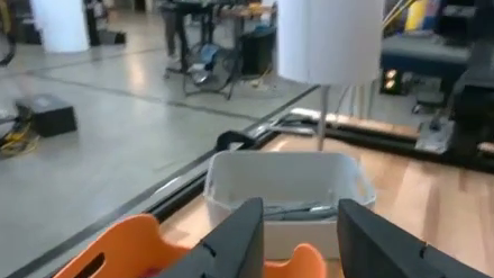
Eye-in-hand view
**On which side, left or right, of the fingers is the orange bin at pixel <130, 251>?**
left

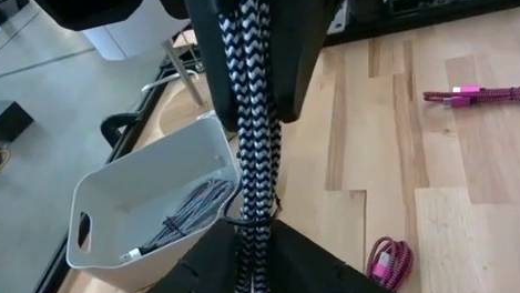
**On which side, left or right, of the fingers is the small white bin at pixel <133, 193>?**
left

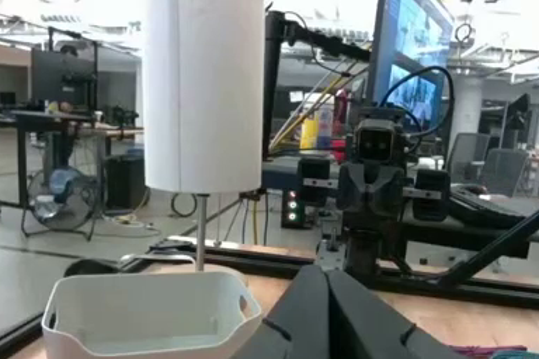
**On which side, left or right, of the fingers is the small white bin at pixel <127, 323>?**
left

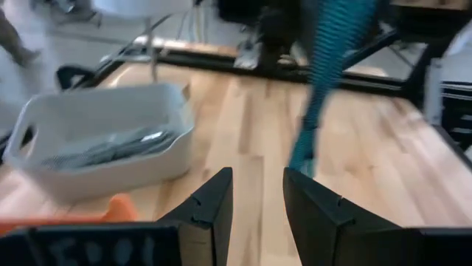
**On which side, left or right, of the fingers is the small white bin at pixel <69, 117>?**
left

